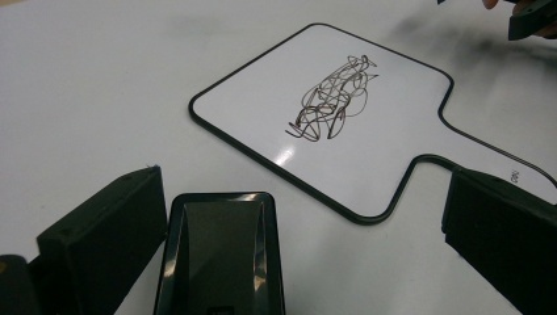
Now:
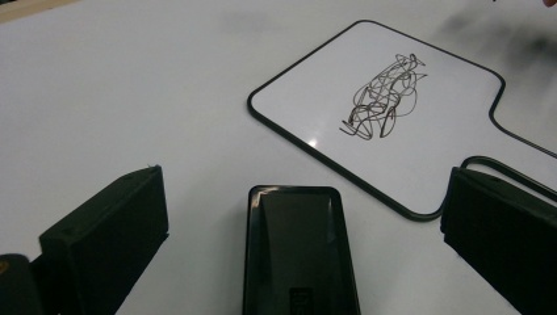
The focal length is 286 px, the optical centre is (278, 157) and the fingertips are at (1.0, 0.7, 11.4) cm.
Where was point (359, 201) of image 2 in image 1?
[303, 206]
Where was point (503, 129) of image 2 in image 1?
[451, 126]
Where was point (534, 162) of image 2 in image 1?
[480, 158]
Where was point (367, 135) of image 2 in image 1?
[314, 137]
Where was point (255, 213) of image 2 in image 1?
[176, 225]
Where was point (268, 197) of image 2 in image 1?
[192, 206]
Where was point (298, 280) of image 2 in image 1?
[218, 297]
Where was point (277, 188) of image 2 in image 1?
[203, 196]
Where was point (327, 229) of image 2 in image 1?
[256, 239]
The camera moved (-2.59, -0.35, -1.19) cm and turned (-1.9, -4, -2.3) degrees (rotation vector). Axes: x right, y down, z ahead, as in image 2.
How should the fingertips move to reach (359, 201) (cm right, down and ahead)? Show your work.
Same point in image 1: (303, 206)
Lens distortion: small
Corrected for the turn = (303, 206) rotated by (1.9, 4, 2.3) degrees = (321, 198)
Parallax in x = 321 - 359 = -38 px
Pixels from centre = 321 - 278 = 43 px
Depth = (focal length × move right - pixels from centre × move ahead) / parallax = (286 × (-2.59) - 43 × (-1.19)) / (-38) = (-740.74 - (-51.17)) / (-38) = -689.57 / (-38) = 18.1 cm
Right of the camera = (x - centre x) × depth / focal length = (359 - 278) × 18.1 / 286 = 5.1 cm
Down from the camera = (y - centre y) × depth / focal length = (201 - 157) × 18.1 / 286 = 2.8 cm
From the fingertips = (right, down, depth) - fingertips = (5.1, 2.8, 18.1) - (1.0, 0.7, 11.4) = (4.1, 2.1, 6.7) cm
Would closing now pinch that exact spot? no
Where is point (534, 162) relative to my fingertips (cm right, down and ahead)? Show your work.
Same point in image 1: (480, 158)
Lens distortion: small
Corrected for the turn = (480, 158) rotated by (1.9, 4, 2.3) degrees = (511, 157)
Parallax in x = 511 - 534 = -23 px
Pixels from centre = 511 - 278 = 233 px
Depth = (focal length × move right - pixels from centre × move ahead) / parallax = (286 × (-2.59) - 233 × (-1.19)) / (-23) = (-740.74 - (-277.27)) / (-23) = -463.47 / (-23) = 20.2 cm
Right of the camera = (x - centre x) × depth / focal length = (534 - 278) × 20.2 / 286 = 18.1 cm
Down from the camera = (y - centre y) × depth / focal length = (162 - 157) × 20.2 / 286 = 0.4 cm
From the fingertips = (right, down, depth) - fingertips = (18.1, 0.4, 20.2) - (1.0, 0.7, 11.4) = (17.1, -0.3, 8.8) cm
Would closing now pinch that exact spot? no
